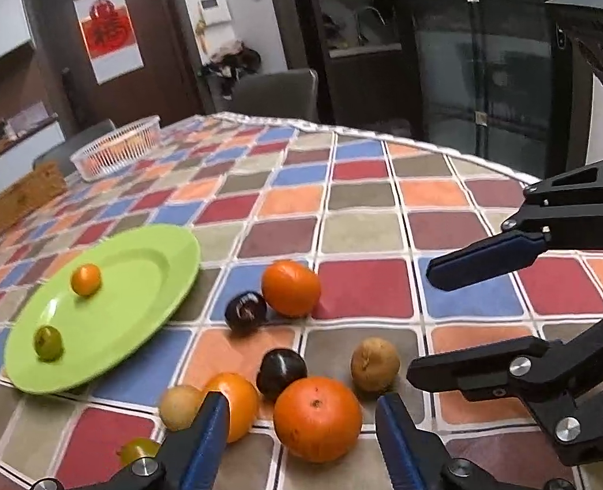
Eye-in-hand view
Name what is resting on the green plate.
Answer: A small orange fruit and a green one
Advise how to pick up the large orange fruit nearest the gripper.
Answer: Close the jaws gently around its sides so that the skin isn't crushed, taking care not to knock the round items beside it.
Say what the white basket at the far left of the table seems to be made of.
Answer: The white basket seems to be made of plastic.
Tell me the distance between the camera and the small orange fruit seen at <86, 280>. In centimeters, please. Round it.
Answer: about 30 centimeters
